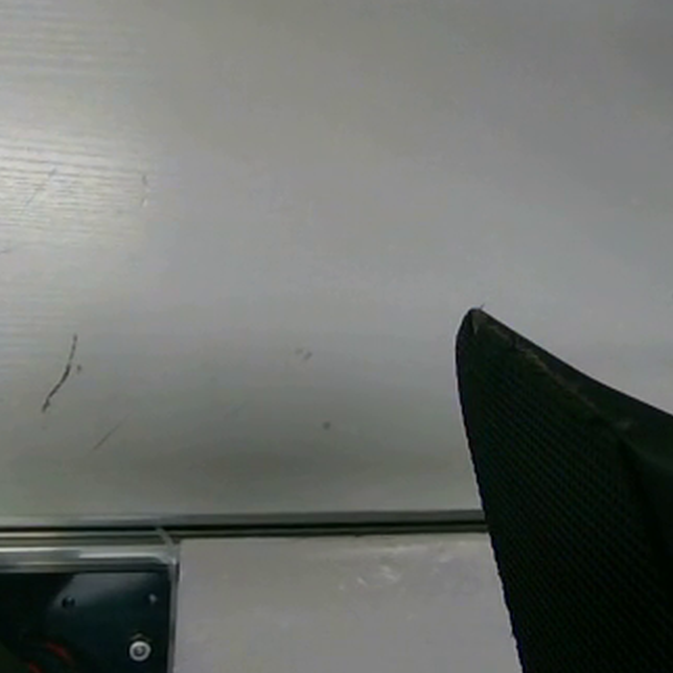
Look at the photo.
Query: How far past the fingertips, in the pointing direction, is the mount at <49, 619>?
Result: 0.023 meters
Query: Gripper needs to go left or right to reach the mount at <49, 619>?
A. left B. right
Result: A.
